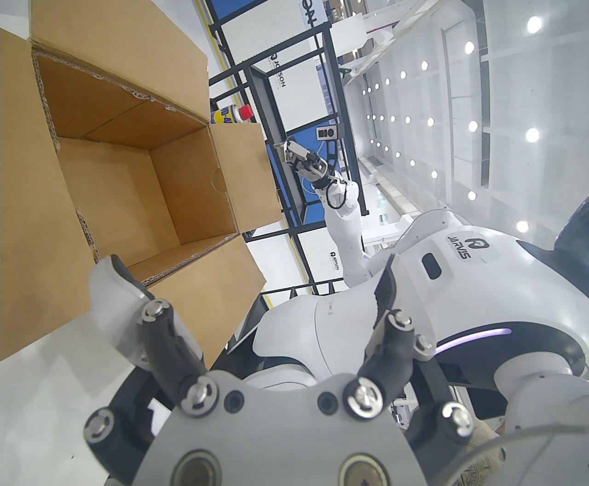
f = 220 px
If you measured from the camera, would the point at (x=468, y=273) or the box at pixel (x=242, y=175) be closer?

The nearer one is the point at (x=468, y=273).

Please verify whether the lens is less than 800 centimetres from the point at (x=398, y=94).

Yep

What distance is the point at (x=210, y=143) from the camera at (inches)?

Roughly 17.1 inches.

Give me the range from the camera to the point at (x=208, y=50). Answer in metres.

Roughly 2.266 metres.

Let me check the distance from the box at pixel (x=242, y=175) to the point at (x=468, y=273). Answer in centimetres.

About 45.0 centimetres.

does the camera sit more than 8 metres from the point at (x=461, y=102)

Nope

